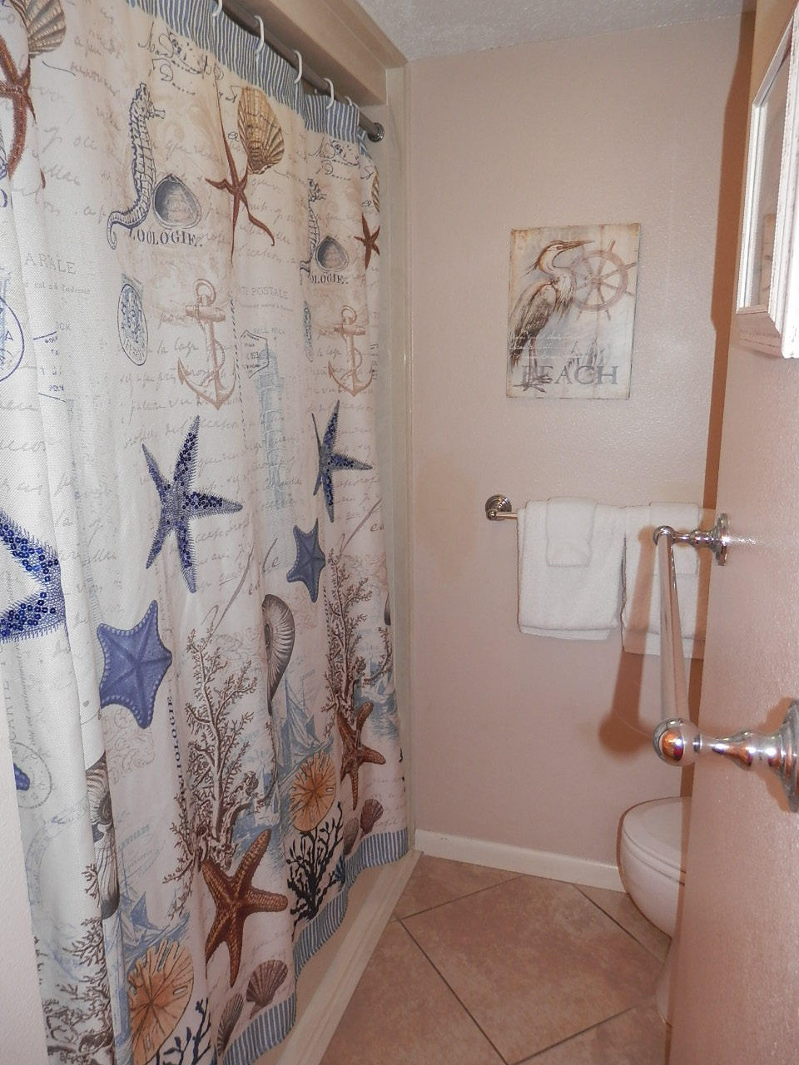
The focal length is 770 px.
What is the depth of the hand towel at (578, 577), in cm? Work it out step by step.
Endpoints: (571, 499), (571, 639)
Actual size ≈ 35.8 cm
Size in the image = 639 - 499 = 140 px
Depth = focal length × actual size / size in the image = 770 × 35.8 / 140 = 196.9 cm
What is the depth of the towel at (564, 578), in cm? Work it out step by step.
Endpoints: (570, 499), (570, 639)
Actual size ≈ 35.8 cm
Size in the image = 639 - 499 = 140 px
Depth = focal length × actual size / size in the image = 770 × 35.8 / 140 = 196.9 cm
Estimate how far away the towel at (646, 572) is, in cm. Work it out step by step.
Endpoints: (668, 504), (658, 656)
Actual size ≈ 37.5 cm
Size in the image = √((668 - 658)² + (656 - 504)²) = 152 px
Depth = focal length × actual size / size in the image = 770 × 37.5 / 152 = 190.0 cm
